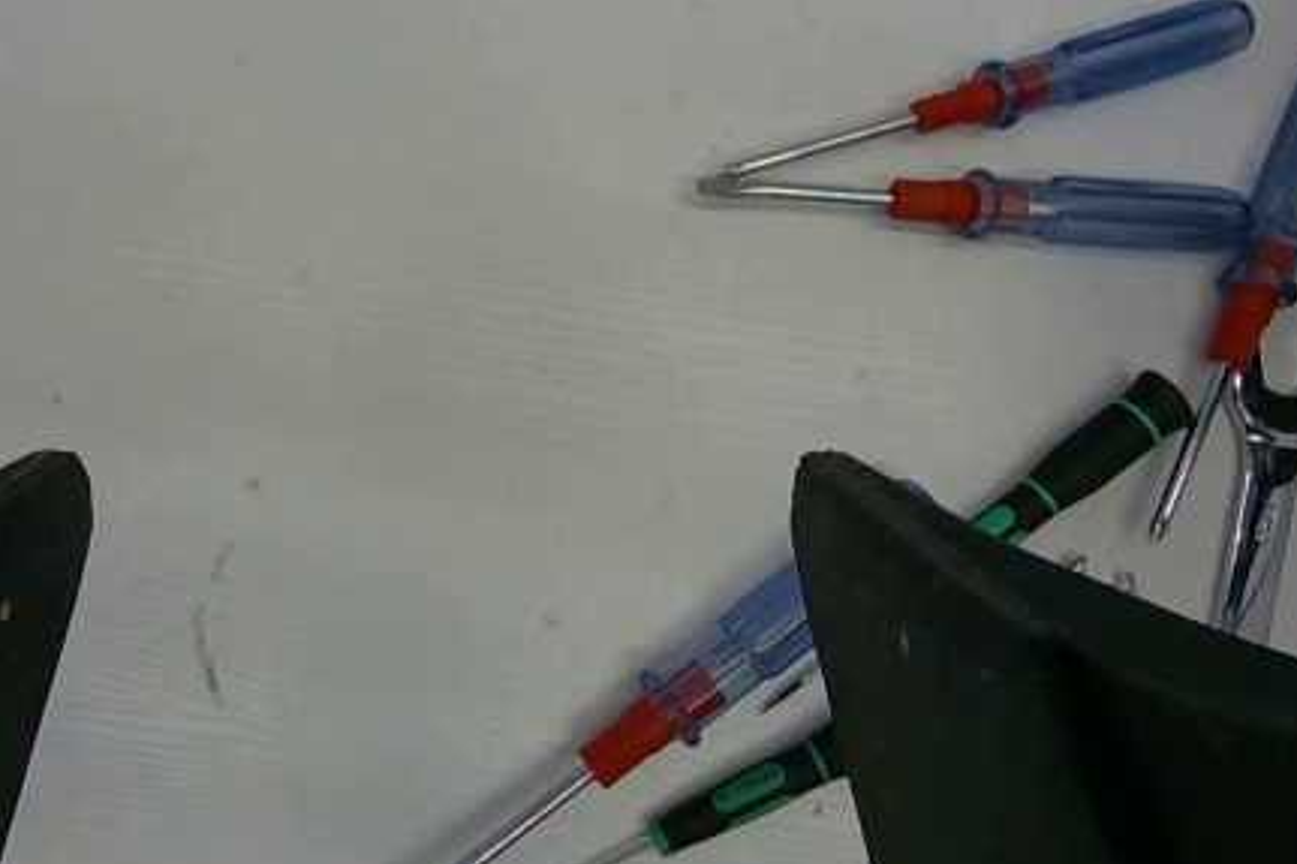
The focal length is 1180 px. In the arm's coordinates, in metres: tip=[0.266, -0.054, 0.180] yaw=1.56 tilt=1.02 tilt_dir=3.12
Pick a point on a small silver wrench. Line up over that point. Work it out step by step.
Small silver wrench: pixel (1280, 428)
Where the gripper would land: (450, 493)
Gap right in the picture ≈ 0.240 m
Gap up in the picture ≈ 0.018 m
Picture right, in the arm's axes = (cos(yaw), sin(yaw)) = (cos(1.56), sin(1.56)) = (0.011, 1.000)
Picture up, in the arm's axes = (-sin(yaw), cos(yaw)) = (-1.000, 0.011)
Move = gap right × picture right + gap up × picture up = 0.240 × (0.011, 1.000) + 0.018 × (-1.000, 0.011) = (-0.015, 0.240) m
Target = tip + move = (0.266, -0.054) + (-0.015, 0.240) = (0.251, 0.186) m
Length of the move = √((-0.015)² + 0.240²) = 0.240 m
Lined up already (within 0.02 m)? 0.240 ≥ 0.02, so no
